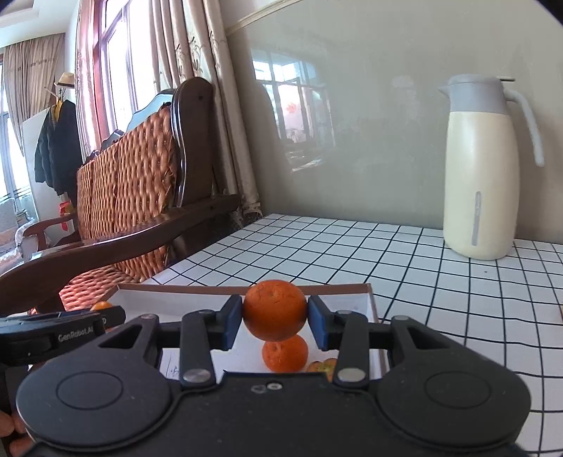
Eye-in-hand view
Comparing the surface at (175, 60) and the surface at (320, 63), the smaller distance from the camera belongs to the surface at (320, 63).
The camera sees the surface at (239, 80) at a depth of 625 mm.
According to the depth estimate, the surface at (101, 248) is 406 mm from the camera.
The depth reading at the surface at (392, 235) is 441 mm.
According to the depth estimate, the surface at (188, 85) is 559 mm from the camera.
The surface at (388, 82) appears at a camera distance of 411 mm.
